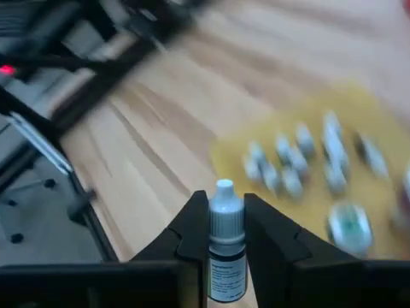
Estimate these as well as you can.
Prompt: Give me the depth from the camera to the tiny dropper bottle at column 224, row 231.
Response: Somewhere near 0.097 meters.

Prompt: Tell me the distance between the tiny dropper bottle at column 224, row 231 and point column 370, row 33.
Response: I'd say 0.456 meters.

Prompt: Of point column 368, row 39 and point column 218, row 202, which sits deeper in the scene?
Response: Point column 368, row 39 is farther.

